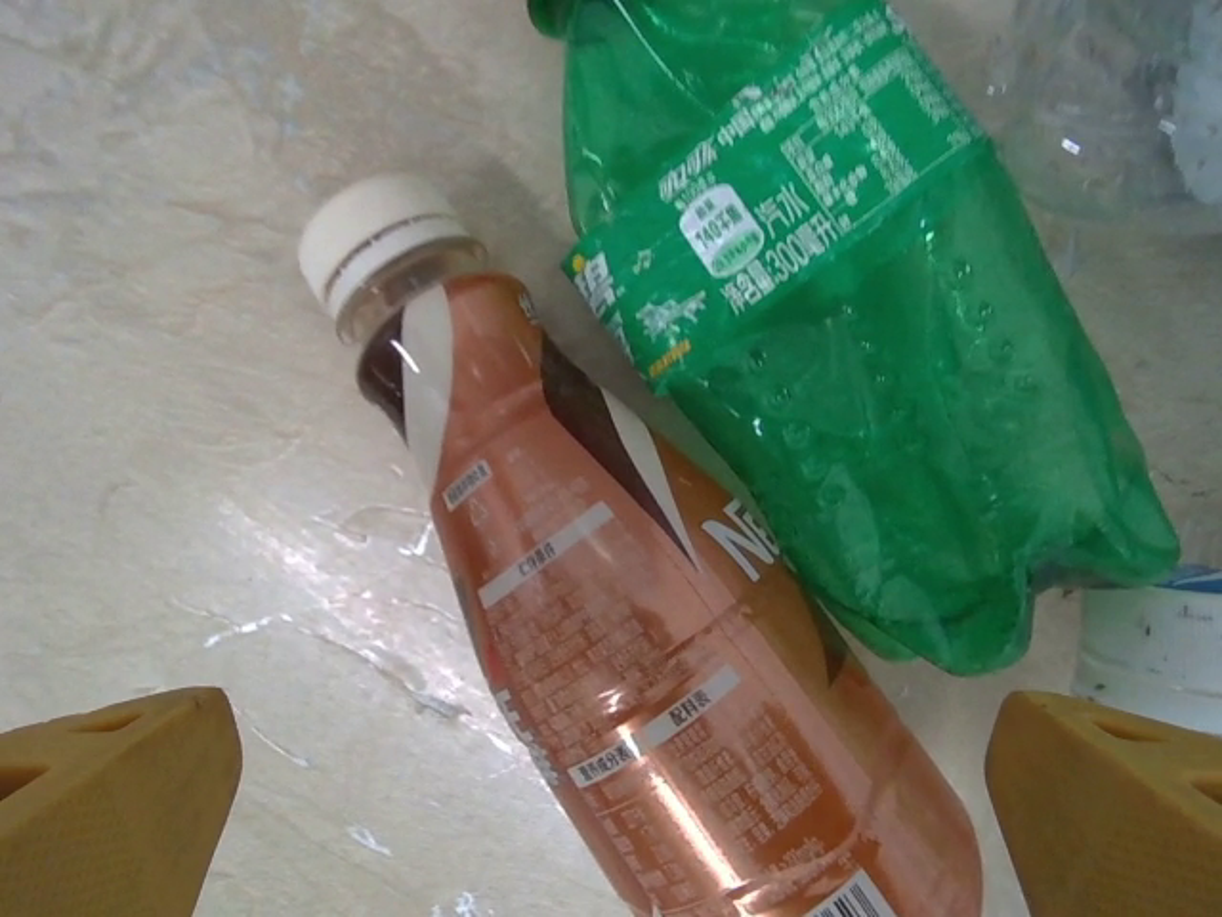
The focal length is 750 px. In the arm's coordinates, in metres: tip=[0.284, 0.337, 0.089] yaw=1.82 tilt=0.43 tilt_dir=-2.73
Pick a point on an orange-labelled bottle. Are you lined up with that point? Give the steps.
Orange-labelled bottle: at (728, 759)
Spot straight below the gripper: (621, 674)
Gap right in the image ~ 0.016 m
Gap up in the image ~ -0.011 m
Image right, in the arm's axes = (cos(yaw), sin(yaw)) = (cos(1.82), sin(1.82)) = (-0.247, 0.969)
Image up, in the arm's axes = (-sin(yaw), cos(yaw)) = (-0.969, -0.247)
Move = gap right * image right + gap up * image up = 0.016 * (-0.247, 0.969) + (-0.011) * (-0.969, -0.247) = (0.007, 0.018) m
Goal = tip + move = (0.284, 0.337) + (0.007, 0.018) = (0.291, 0.355) m
Distance to move = sqrt(0.007**2 + 0.018**2) = 0.019 m
Lined up (within 0.02 m)? 0.019 < 0.02, so yes
